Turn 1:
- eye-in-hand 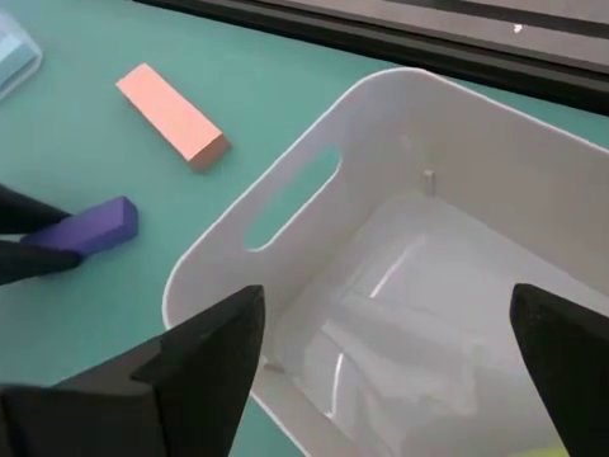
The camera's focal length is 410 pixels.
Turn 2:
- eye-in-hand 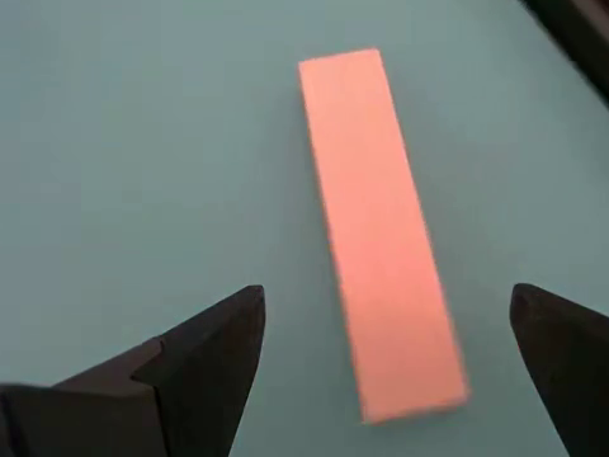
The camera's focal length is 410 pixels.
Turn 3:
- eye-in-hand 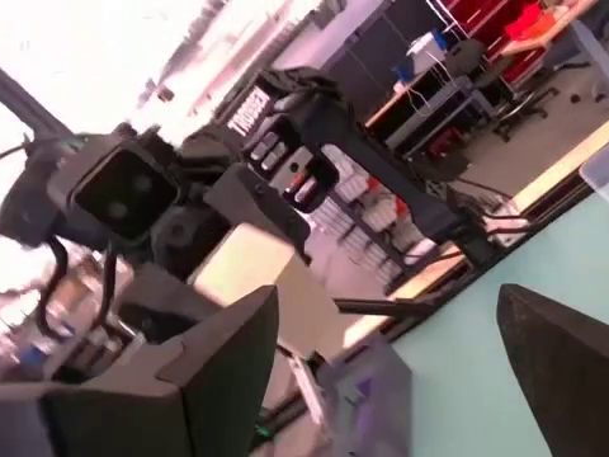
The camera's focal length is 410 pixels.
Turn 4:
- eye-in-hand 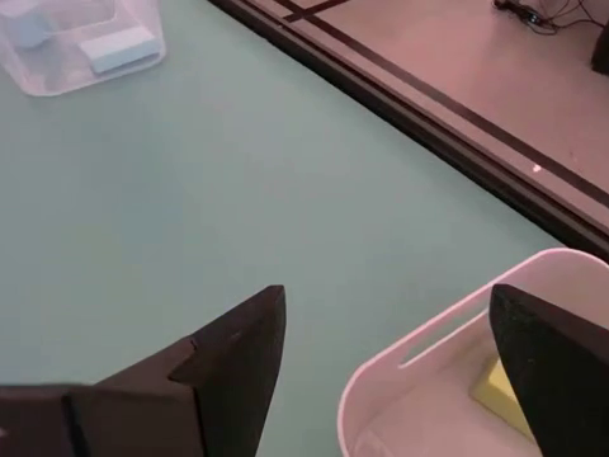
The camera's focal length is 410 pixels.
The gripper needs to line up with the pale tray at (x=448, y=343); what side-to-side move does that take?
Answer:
The side-to-side move that centers the gripper on the pale tray at (x=448, y=343) is 3.7 centimetres right.
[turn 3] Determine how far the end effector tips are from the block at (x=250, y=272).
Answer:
Distance from the claw tips to the block at (x=250, y=272) is estimated at 7.0 centimetres.
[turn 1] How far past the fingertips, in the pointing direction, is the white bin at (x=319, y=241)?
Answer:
In the gripper's forward direction, the gap from the tips to the white bin at (x=319, y=241) measures 9.5 centimetres.
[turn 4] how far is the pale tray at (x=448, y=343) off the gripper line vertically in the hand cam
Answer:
In the end effector frame, the vertical misalignment between the approach axis and the pale tray at (x=448, y=343) is 6.1 centimetres down.
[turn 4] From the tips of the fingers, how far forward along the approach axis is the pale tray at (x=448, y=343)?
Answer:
Along the tool axis, the pale tray at (x=448, y=343) sits beyond the tool tip by 6.5 centimetres.
